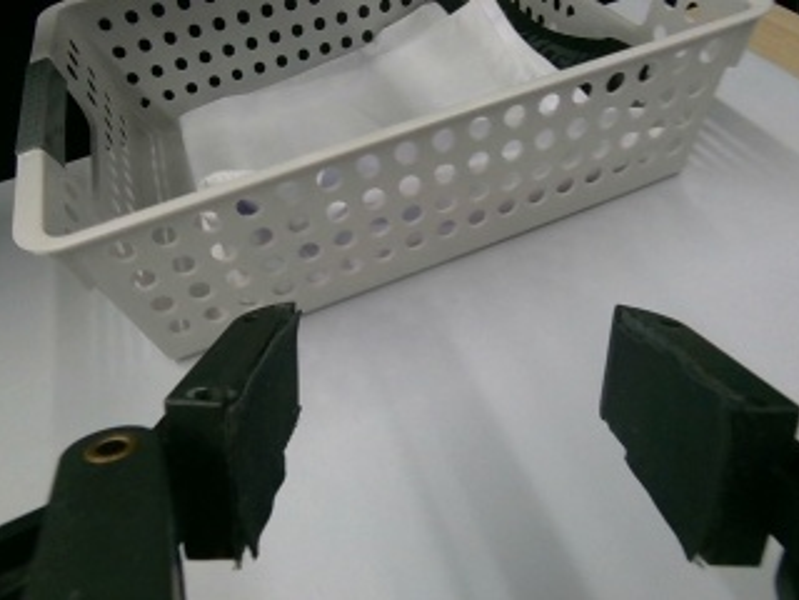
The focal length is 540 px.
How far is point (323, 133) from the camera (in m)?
0.326
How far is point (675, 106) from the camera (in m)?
0.237
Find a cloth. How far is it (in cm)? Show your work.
Pixel: (370, 76)
Opposite edges: (184, 143), (513, 30)
Size in pixels = √((513 − 184)² + (143 − 30)²) = 348 px
True size ≈ 21.3 cm
Distance = focal length × true size ÷ size in pixels = 540 × 21.3 ÷ 348 = 33.1 cm
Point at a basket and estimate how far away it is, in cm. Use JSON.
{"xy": [370, 213], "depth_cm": 21.5}
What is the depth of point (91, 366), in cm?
24.4
